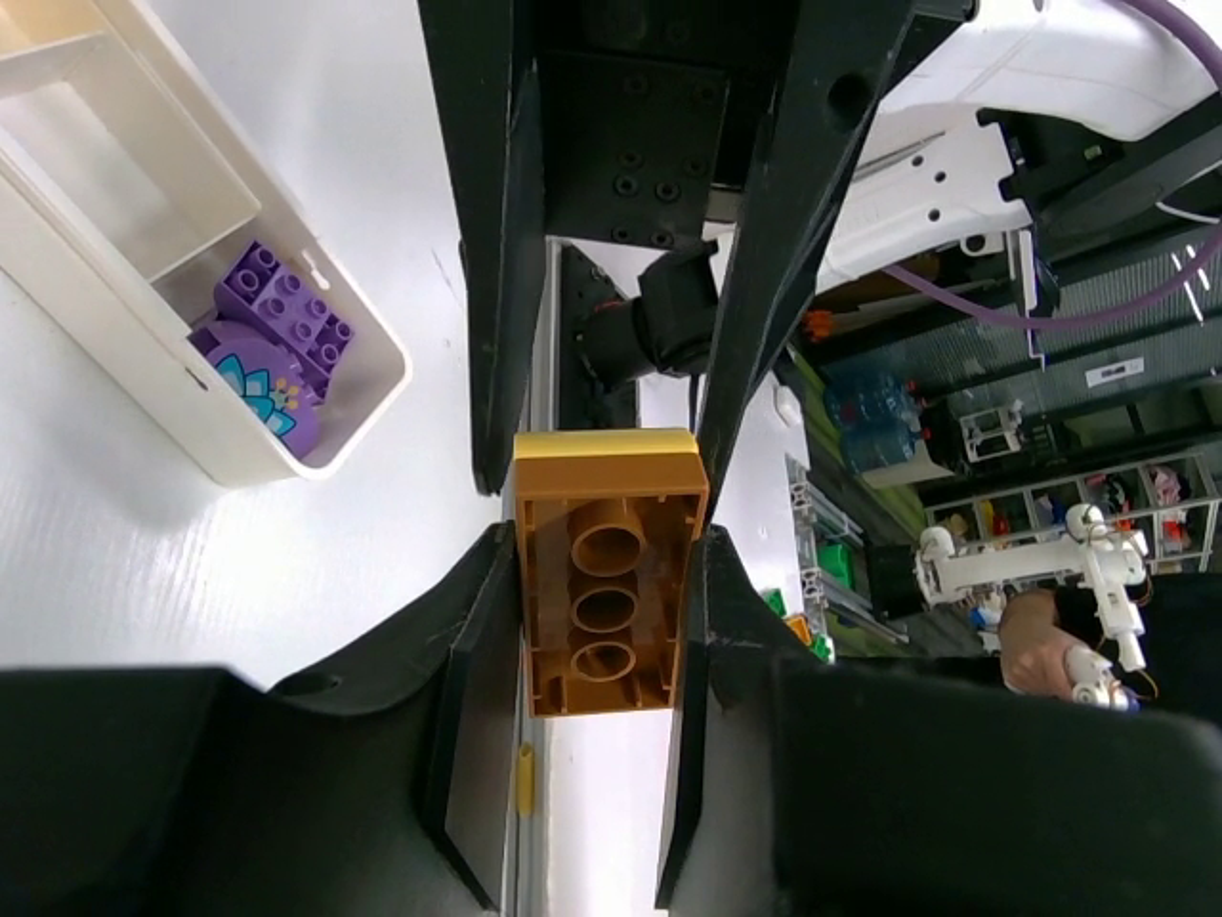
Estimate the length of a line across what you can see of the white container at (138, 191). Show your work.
Physical size ≈ 10.7 cm
Opposite edges: (56, 319), (262, 164)
Apparent size = √((262 − 56)² + (319 − 164)²) = 258 px
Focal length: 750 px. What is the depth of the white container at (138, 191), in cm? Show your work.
Depth = focal length × physical size / apparent size = 750 × 10.7 / 258 = 31.1 cm
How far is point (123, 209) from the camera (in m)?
0.331
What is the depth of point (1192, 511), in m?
4.419
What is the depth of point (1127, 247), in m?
3.643
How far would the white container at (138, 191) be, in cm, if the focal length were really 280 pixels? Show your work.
Depth = focal length × physical size / apparent size = 280 × 10.7 / 258 = 11.6 cm
